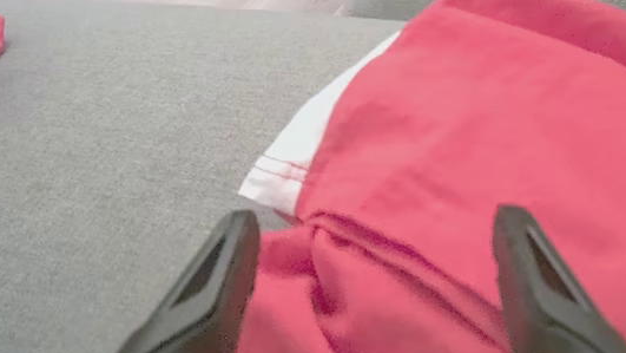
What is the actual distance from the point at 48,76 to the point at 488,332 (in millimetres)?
315

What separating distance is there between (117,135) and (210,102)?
1.88 inches

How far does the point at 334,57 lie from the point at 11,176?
17.5 cm

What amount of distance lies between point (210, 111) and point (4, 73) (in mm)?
151

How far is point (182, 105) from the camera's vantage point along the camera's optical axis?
0.305 m

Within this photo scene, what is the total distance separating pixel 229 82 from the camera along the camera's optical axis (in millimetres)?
321

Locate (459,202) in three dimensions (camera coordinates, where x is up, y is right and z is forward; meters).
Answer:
(-0.006, 0.036, 0.139)

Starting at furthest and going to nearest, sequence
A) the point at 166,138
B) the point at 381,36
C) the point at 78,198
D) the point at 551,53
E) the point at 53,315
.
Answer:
1. the point at 381,36
2. the point at 166,138
3. the point at 78,198
4. the point at 53,315
5. the point at 551,53

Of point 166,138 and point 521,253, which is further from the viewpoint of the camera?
point 166,138

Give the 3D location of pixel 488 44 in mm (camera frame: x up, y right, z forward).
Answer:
(44, 59, 190)

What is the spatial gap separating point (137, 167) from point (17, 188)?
0.170ft

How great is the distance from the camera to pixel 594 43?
18.8cm

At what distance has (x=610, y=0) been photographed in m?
0.495

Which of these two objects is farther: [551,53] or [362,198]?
[551,53]

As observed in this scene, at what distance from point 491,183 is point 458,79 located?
5.3cm

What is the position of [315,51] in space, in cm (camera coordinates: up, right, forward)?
(7.5, 0.2, 35.1)

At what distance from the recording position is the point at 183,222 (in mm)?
231

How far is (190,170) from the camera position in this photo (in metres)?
0.257

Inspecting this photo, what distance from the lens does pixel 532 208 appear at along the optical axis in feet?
0.428

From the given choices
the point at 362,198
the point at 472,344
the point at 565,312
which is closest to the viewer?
the point at 565,312

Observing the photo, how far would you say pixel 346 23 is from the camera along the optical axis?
0.396 meters

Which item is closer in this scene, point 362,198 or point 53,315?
point 362,198

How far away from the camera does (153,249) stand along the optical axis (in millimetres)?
222
